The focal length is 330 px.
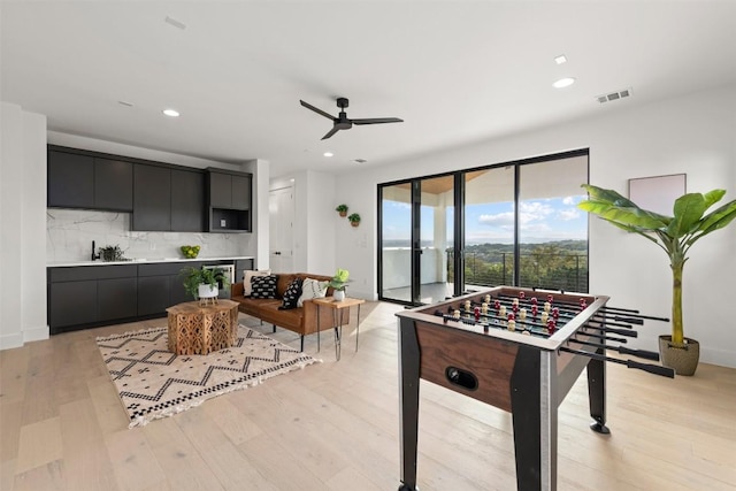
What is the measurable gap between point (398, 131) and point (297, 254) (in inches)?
147

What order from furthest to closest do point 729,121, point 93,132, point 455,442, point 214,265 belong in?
1. point 214,265
2. point 93,132
3. point 729,121
4. point 455,442

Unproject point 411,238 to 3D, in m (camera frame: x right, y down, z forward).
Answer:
(0.81, -0.13, 6.10)

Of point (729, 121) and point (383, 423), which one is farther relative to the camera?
point (729, 121)

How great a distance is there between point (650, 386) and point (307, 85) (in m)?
4.03

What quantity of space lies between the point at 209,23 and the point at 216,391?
108 inches

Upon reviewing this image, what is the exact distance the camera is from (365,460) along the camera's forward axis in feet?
6.06

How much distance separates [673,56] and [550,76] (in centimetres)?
87

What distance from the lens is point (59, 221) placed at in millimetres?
4582

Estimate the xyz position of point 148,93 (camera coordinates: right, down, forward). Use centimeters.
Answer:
(-222, -154, 330)

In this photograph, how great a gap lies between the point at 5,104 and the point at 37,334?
105 inches

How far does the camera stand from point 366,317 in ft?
16.8

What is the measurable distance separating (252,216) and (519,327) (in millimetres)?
5482

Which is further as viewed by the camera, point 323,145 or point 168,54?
point 323,145

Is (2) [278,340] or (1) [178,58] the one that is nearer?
(1) [178,58]

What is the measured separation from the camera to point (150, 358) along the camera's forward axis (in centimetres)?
331

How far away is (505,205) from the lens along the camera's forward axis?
190 inches

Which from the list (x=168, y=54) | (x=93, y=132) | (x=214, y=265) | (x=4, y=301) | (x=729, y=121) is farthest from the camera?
(x=214, y=265)

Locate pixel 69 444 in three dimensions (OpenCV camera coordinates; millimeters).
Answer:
(-1800, 1200, 1961)

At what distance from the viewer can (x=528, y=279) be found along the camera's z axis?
4.65 m

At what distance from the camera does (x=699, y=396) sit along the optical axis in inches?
102

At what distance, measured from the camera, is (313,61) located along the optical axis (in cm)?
269

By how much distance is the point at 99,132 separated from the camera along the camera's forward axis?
4.50m
